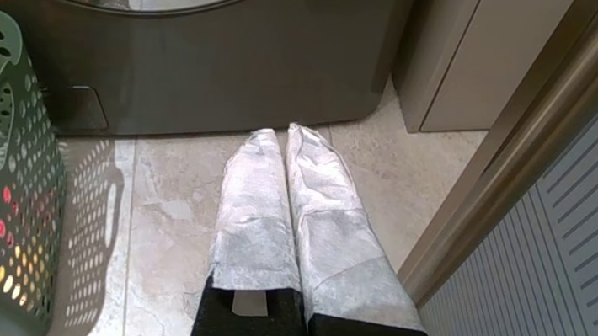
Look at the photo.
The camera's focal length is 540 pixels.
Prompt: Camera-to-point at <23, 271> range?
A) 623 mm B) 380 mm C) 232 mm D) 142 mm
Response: A) 623 mm

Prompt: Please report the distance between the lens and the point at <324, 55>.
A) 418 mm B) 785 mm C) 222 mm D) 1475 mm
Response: B) 785 mm

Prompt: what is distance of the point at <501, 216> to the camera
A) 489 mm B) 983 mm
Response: A) 489 mm

